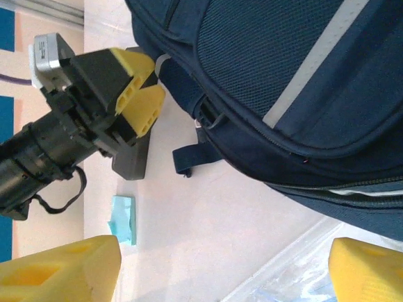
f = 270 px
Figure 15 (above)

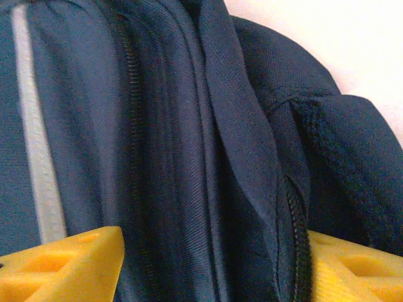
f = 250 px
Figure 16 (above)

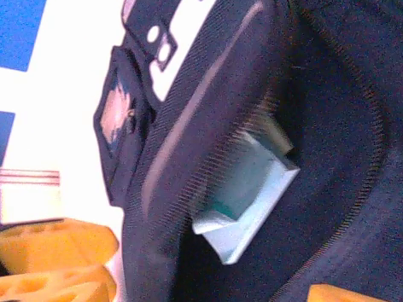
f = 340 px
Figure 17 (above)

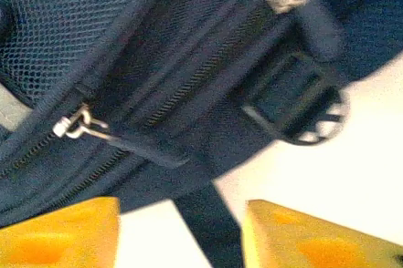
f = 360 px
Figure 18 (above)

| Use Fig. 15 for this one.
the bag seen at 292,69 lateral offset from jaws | right 4.0 centimeters |
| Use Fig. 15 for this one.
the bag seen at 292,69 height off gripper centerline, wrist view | up 4.4 centimeters |
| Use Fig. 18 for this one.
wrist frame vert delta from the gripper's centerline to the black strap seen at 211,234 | down 7.9 centimeters |
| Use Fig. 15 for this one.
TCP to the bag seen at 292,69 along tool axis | 9.8 centimeters |
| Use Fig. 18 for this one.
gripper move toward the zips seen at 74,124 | left 3.5 centimeters, up 0.9 centimeters and forward 2.9 centimeters |
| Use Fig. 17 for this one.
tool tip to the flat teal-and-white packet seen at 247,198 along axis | 9.8 centimeters |
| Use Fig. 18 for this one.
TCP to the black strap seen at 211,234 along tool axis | 6.3 centimeters |
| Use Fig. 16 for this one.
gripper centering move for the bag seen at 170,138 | left 1.3 centimeters and up 3.3 centimeters |
